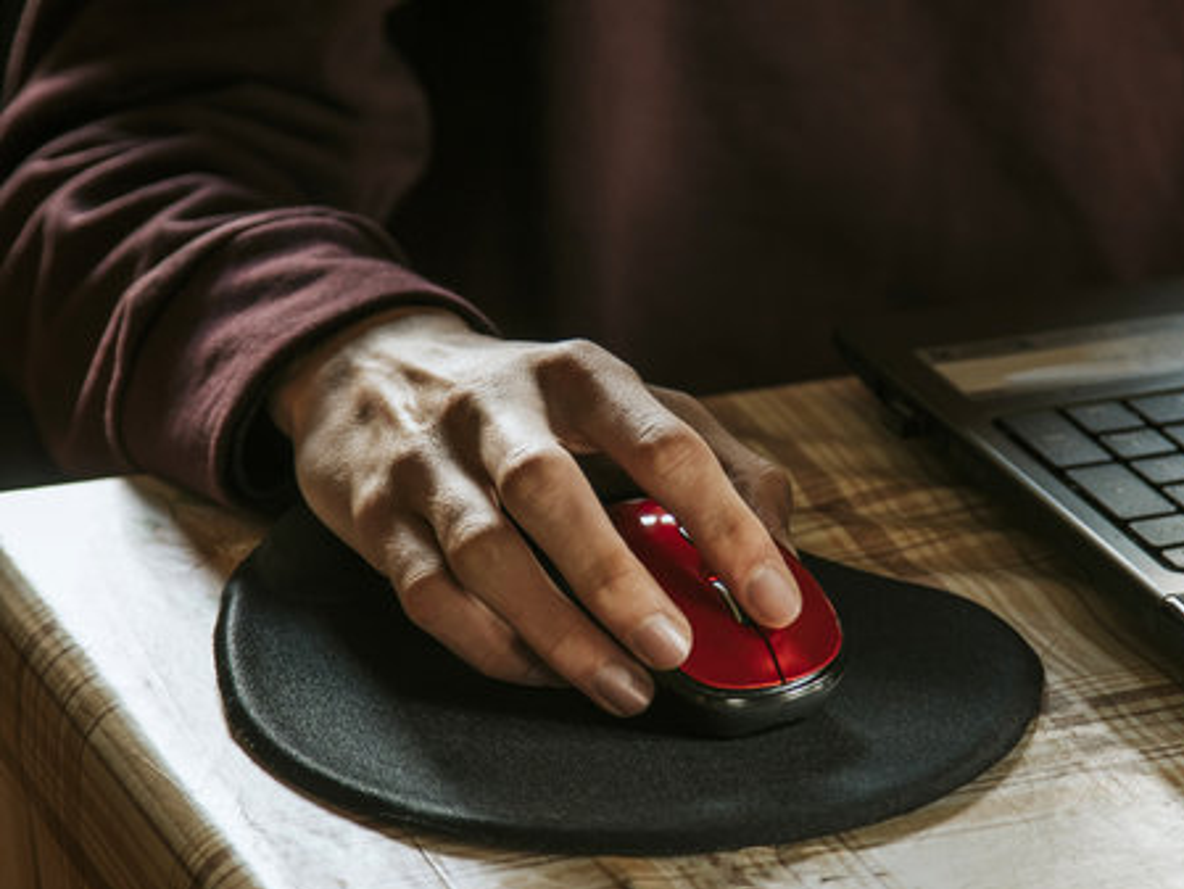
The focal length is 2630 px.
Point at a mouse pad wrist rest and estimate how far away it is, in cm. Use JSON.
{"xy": [586, 761], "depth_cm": 73.4}
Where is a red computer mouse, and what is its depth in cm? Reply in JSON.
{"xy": [729, 637], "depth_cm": 75.2}
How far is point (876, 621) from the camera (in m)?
0.813
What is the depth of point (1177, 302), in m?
1.020
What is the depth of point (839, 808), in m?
0.716
